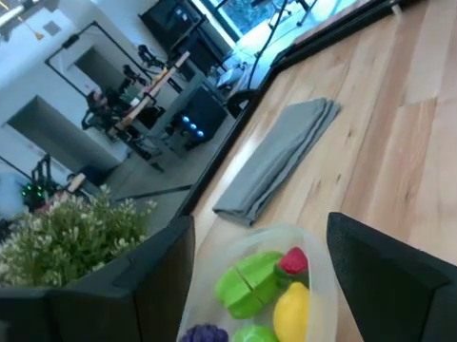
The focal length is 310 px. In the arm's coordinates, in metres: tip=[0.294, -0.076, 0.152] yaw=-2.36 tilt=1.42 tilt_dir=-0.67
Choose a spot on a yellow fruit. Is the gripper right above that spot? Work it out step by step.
Yellow fruit: pixel (289, 319)
Spot straight below the gripper: below the picture
Gap right in the picture ~ -0.060 m
Gap up in the picture ~ 0.057 m
Picture right, in the arm's axes = (cos(yaw), sin(yaw)) = (cos(-2.36), sin(-2.36)) = (-0.710, -0.704)
Picture up, in the arm's axes = (-sin(yaw), cos(yaw)) = (0.704, -0.710)
Move = gap right * picture right + gap up * picture up = -0.060 * (-0.710, -0.704) + 0.057 * (0.704, -0.710) = (0.083, 0.002) m
New position = tip + move = (0.294, -0.076) + (0.083, 0.002) = (0.377, -0.074) m
Distance to move = sqrt(0.083**2 + 0.002**2) = 0.083 m
Lined up (within 0.02 m)? 0.083 >= 0.02, so no
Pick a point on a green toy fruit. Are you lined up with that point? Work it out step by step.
Green toy fruit: pixel (248, 284)
Spot straight below the gripper: below the picture
Gap right in the picture ~ -0.099 m
Gap up in the picture ~ 0.111 m
Picture right, in the arm's axes = (cos(yaw), sin(yaw)) = (cos(-2.36), sin(-2.36)) = (-0.710, -0.704)
Picture up, in the arm's axes = (-sin(yaw), cos(yaw)) = (0.704, -0.710)
Move = gap right * picture right + gap up * picture up = -0.099 * (-0.710, -0.704) + 0.111 * (0.704, -0.710) = (0.148, -0.009) m
New position = tip + move = (0.294, -0.076) + (0.148, -0.009) = (0.442, -0.085) m
Distance to move = sqrt(0.148**2 + (-0.009)**2) = 0.148 m
Lined up (within 0.02 m)? 0.148 >= 0.02, so no
